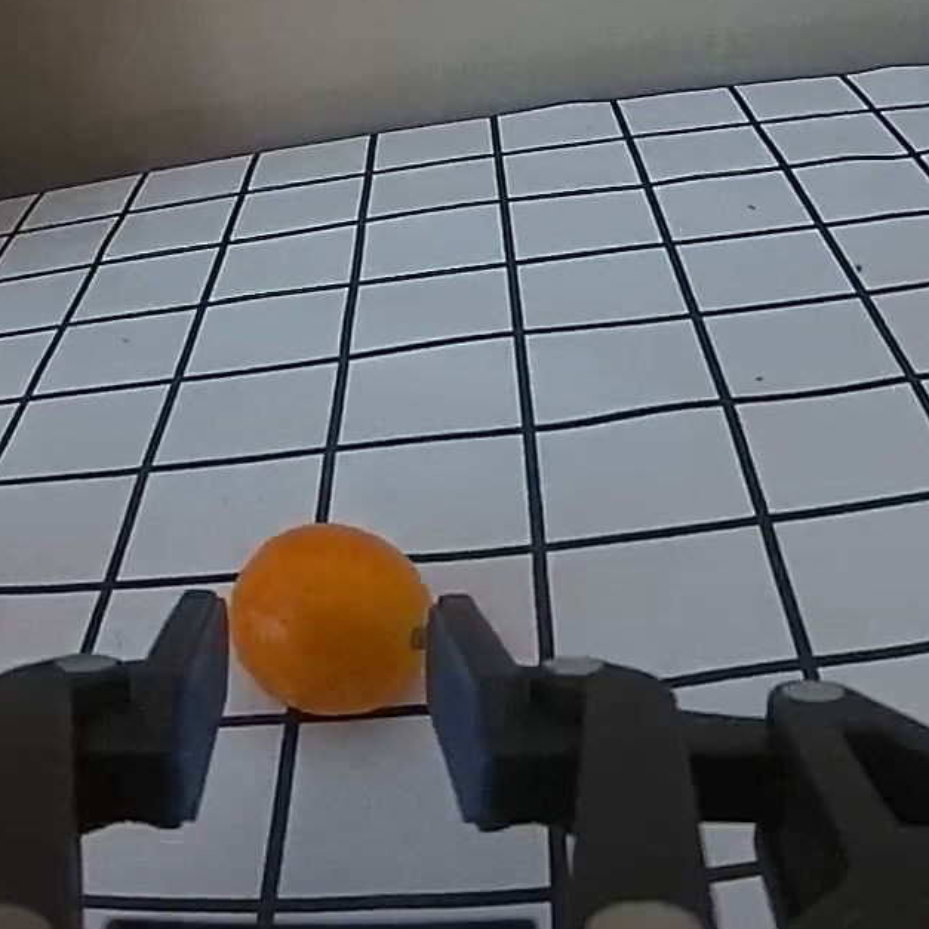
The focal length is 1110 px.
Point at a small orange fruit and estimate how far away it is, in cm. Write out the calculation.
Location: (329, 605)
Edges: (309, 713), (342, 525)
Apparent span = √((342 - 309)² + (713 - 525)²) = 191 px
Physical span ≈ 3.4 cm
Distance from the camera = focal length × physical span / apparent span = 1110 × 3.4 / 191 = 19.8 cm
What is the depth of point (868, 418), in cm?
22.9
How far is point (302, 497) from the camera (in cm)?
25.1
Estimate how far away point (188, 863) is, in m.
0.17
